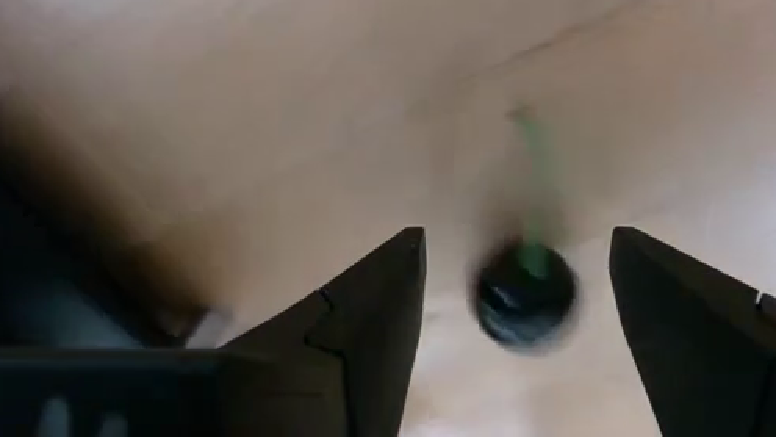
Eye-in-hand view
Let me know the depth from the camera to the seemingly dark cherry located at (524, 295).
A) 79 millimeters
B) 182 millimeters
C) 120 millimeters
C
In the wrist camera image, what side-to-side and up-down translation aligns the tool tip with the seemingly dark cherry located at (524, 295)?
Right 6 millimeters, down 15 millimeters
